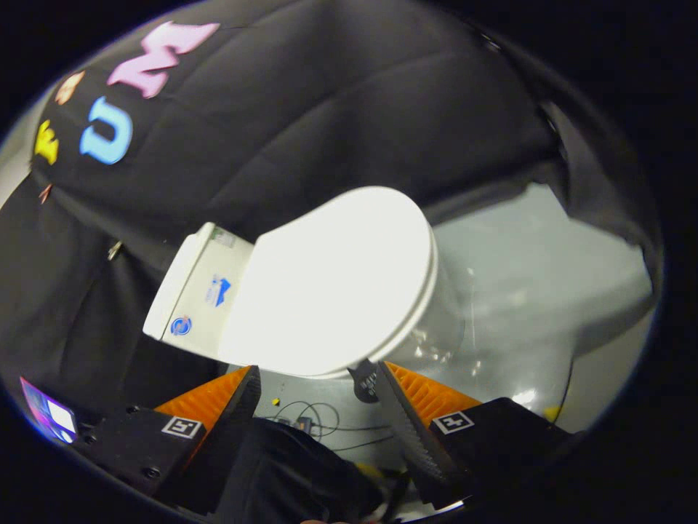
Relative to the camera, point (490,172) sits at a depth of 0.58 m.
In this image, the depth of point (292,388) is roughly 0.55 m.
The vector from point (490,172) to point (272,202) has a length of 0.71 m.
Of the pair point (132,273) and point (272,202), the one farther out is point (132,273).
